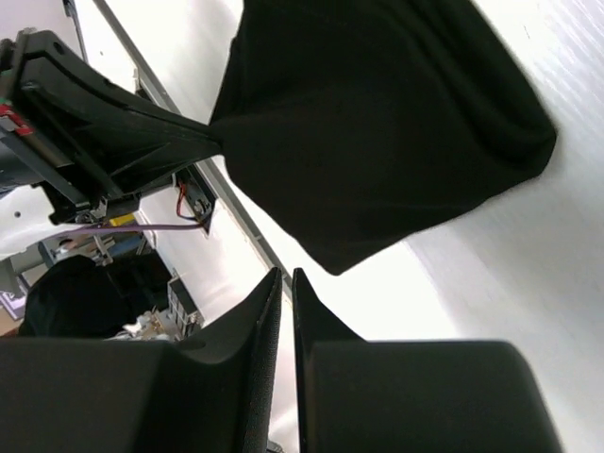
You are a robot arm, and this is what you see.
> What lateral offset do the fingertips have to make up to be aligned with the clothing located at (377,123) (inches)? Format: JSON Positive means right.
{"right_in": 1.8}
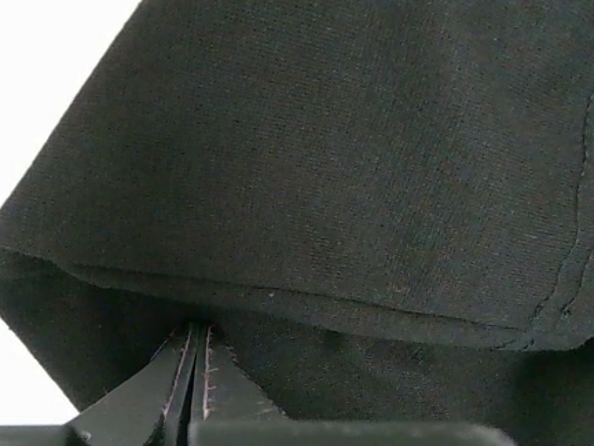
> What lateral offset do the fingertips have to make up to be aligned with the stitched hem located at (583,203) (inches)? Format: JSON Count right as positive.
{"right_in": 4.1}
